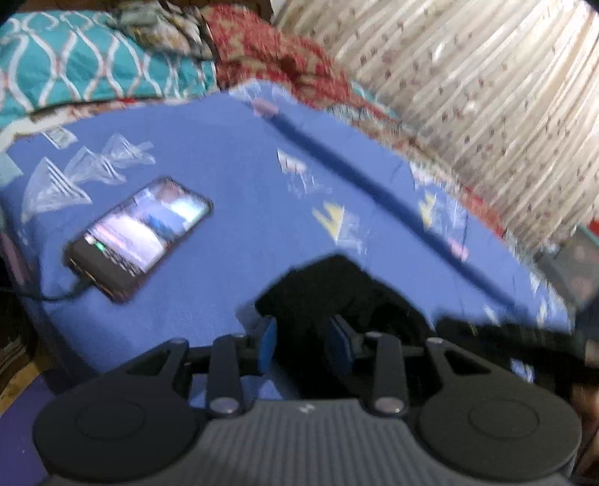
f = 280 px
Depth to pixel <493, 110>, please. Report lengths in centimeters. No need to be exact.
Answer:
105 cm.
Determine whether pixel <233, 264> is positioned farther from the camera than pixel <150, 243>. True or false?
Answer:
True.
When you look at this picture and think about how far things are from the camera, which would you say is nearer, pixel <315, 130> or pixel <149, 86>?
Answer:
Pixel <149, 86>.
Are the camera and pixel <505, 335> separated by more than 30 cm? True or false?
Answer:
False.
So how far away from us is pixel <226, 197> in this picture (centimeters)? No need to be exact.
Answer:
33 cm.
